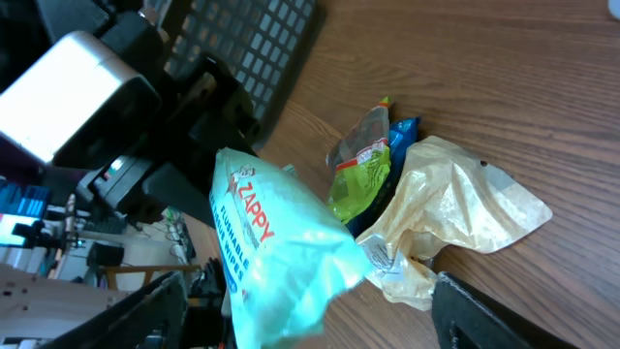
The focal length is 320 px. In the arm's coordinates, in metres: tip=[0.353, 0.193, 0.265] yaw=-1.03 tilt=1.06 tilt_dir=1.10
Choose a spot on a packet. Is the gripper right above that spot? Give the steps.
Packet: at (295, 261)
Where the gripper would land: (310, 288)
Offset right in the picture ≈ -0.002 m
Offset up in the picture ≈ 0.008 m
Picture right, in the arm's axes = (cos(yaw), sin(yaw)) = (cos(-1.03), sin(-1.03)) = (0.515, -0.857)
Picture up, in the arm's axes = (-sin(yaw), cos(yaw)) = (0.857, 0.515)
Move = offset right * picture right + offset up * picture up = -0.002 * (0.515, -0.857) + 0.008 * (0.857, 0.515) = (0.006, 0.006) m
Goal = tip + move = (0.353, 0.193) + (0.006, 0.006) = (0.359, 0.199) m
Distance to move = sqrt(0.006^2 + 0.006^2) = 0.008 m
Lined up (within 0.02 m)? 0.008 < 0.02, so yes
